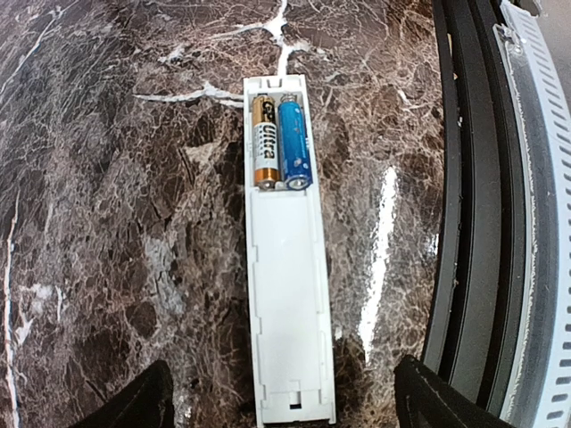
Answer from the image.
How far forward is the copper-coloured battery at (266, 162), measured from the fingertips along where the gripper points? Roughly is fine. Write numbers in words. Six centimetres
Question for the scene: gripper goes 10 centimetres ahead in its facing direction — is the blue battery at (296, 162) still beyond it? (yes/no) No
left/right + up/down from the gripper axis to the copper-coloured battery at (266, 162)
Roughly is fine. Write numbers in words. Left by one centimetre; up by six centimetres
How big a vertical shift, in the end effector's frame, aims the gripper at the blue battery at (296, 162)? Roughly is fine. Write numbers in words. Up by six centimetres
